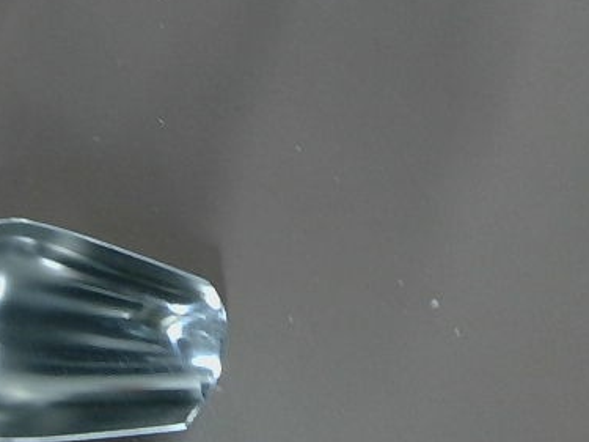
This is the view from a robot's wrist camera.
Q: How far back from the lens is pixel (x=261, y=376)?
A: 368 millimetres
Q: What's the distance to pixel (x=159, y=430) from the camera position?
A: 353 millimetres
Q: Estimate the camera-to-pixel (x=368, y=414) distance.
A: 373 millimetres
